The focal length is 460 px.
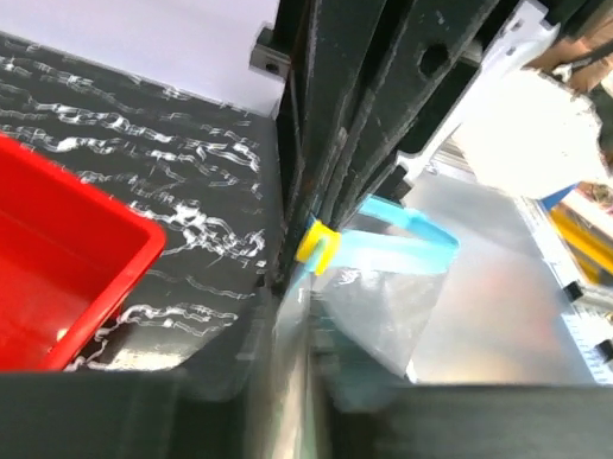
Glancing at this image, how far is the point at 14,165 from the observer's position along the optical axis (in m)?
0.38

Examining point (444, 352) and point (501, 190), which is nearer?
point (444, 352)

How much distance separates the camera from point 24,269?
1.279ft

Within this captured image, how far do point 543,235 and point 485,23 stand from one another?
84.7 centimetres

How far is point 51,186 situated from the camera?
38.2cm

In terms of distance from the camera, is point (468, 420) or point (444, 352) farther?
point (444, 352)

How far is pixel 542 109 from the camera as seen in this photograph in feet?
2.93

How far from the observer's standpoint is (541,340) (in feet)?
2.18

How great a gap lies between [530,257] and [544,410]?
865 millimetres

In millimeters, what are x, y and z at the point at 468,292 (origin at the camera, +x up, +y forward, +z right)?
(-91, 665, 232)

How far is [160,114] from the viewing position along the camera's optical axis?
61.9 cm

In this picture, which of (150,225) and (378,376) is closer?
(378,376)

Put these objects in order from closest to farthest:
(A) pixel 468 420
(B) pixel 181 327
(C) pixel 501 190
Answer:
1. (A) pixel 468 420
2. (B) pixel 181 327
3. (C) pixel 501 190

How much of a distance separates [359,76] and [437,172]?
770 millimetres

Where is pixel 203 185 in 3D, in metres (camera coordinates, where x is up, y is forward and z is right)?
(0.053, 0.566, -0.126)

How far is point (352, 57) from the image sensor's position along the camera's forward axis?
128mm

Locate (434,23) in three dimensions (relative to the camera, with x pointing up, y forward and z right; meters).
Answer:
(0.054, 0.123, 0.033)

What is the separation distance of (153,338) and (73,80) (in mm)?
376

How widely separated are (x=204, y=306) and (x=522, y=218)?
2.270 ft

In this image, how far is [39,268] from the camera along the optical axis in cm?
39.7

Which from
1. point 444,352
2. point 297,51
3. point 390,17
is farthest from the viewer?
point 444,352

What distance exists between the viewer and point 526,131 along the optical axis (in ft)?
2.95

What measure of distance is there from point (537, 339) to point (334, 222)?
2.090 ft
